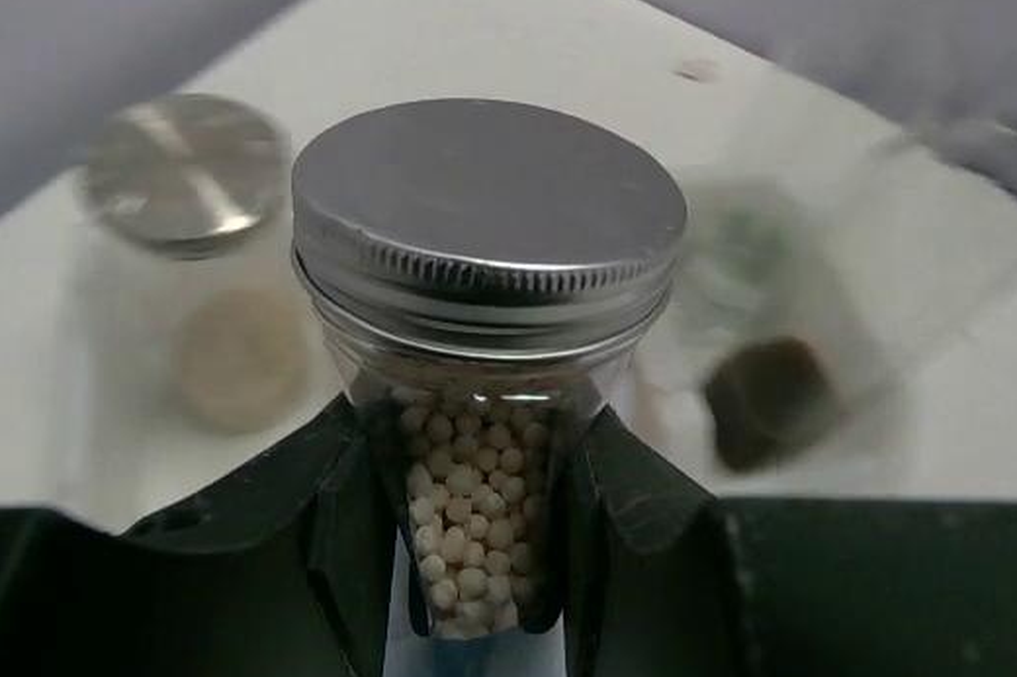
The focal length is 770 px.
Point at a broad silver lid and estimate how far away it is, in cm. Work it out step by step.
Location: (472, 229)
Endpoints: (296, 229), (683, 229)
Size in the image = 683 - 296 = 387 px
Actual size ≈ 5.2 cm
Distance from the camera = focal length × actual size / size in the image = 770 × 5.2 / 387 = 10.3 cm
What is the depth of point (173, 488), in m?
0.345
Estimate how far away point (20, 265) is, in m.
0.404
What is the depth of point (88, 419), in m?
0.354
